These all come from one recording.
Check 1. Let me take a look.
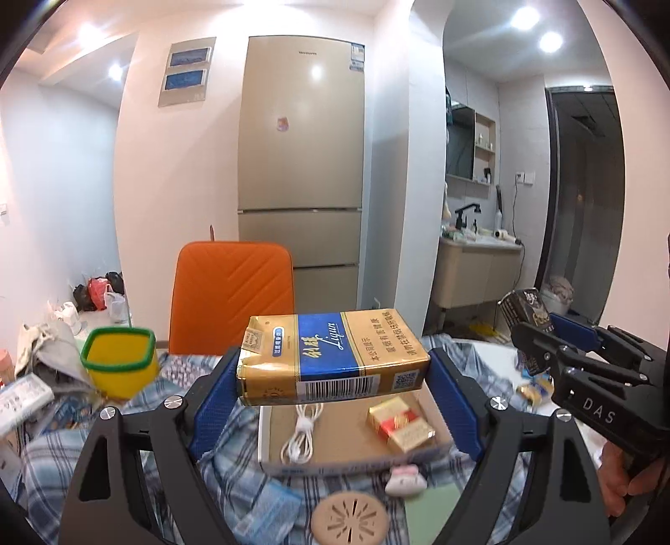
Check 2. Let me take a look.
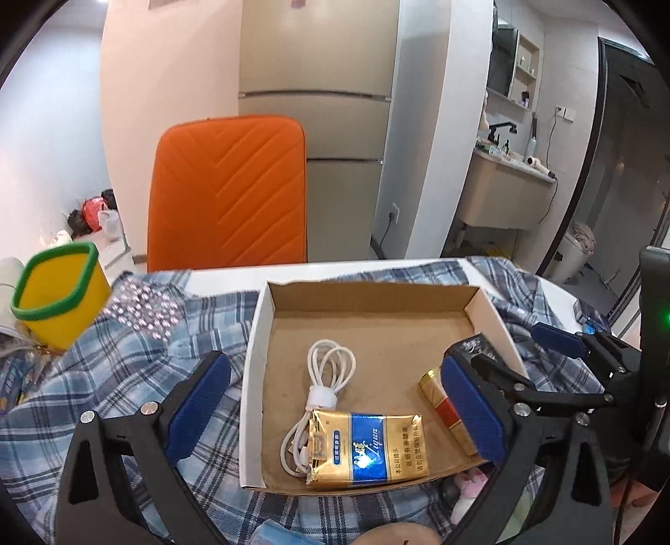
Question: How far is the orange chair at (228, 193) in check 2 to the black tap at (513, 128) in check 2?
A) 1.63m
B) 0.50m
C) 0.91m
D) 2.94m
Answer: A)

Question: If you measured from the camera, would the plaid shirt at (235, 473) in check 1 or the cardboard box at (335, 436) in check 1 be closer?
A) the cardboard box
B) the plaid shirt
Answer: B)

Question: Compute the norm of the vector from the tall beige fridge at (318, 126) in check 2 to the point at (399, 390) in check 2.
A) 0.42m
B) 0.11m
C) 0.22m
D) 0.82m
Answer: D)

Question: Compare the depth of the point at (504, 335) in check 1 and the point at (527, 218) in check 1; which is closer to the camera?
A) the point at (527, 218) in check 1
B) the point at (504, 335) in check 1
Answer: A)

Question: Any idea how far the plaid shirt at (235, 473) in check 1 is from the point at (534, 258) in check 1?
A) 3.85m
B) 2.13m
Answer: B)

